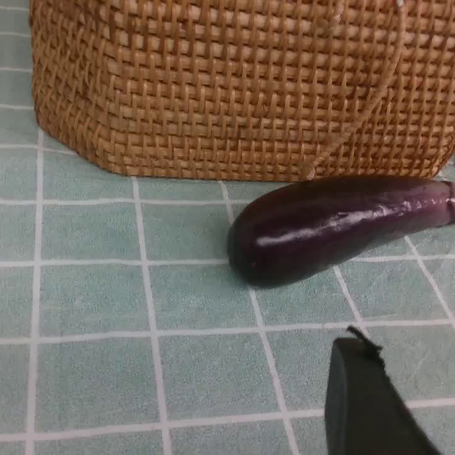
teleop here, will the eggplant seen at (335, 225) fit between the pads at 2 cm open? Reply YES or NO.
NO
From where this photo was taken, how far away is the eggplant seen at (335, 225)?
25.9 cm
